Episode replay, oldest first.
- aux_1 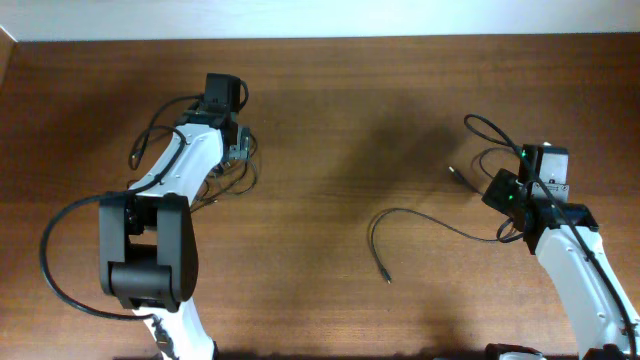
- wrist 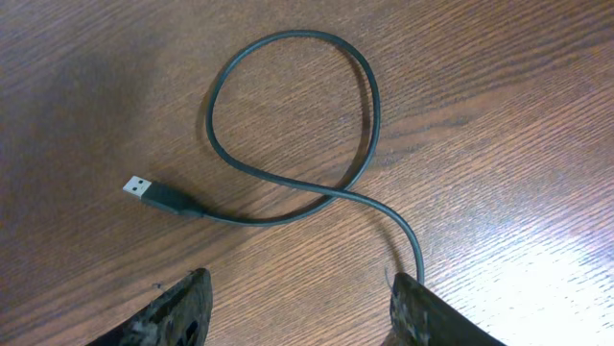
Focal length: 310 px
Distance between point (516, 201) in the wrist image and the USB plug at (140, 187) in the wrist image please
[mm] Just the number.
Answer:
231
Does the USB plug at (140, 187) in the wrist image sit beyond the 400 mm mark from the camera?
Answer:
No.
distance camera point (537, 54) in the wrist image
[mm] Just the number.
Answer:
193
